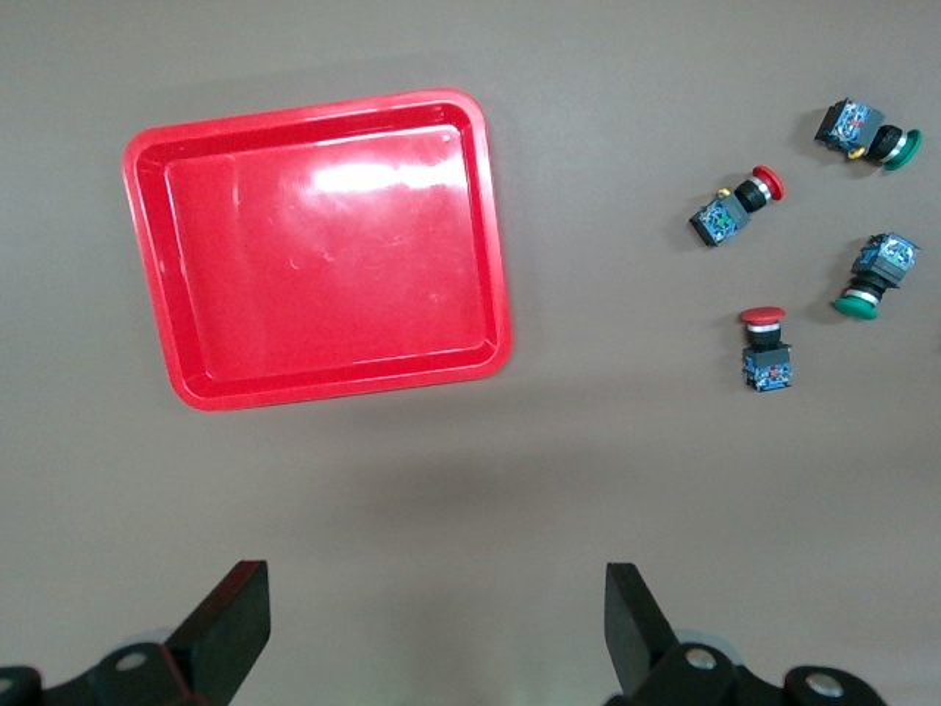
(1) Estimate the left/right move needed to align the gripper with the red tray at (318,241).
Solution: left: 0.142 m
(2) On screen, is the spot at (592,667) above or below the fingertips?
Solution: below
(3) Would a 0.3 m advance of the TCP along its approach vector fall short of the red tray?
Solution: yes
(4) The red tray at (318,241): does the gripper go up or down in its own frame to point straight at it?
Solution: up
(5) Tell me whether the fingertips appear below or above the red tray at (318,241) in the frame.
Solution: below
